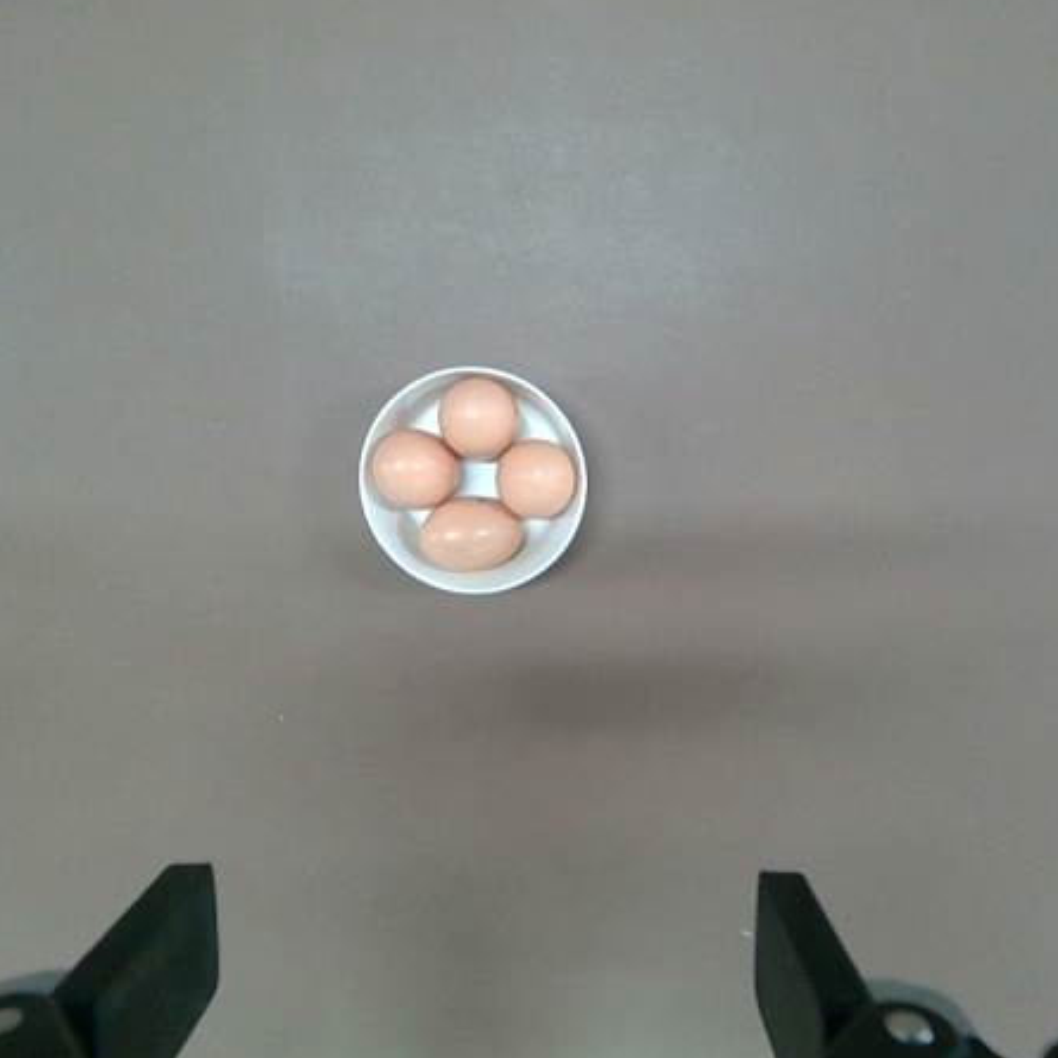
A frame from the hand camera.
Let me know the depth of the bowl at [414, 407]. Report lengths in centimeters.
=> About 50 centimeters
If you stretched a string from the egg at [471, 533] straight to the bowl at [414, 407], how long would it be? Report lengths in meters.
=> About 0.08 meters
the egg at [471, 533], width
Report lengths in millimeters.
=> About 53 millimeters
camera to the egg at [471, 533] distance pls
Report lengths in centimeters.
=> About 48 centimeters
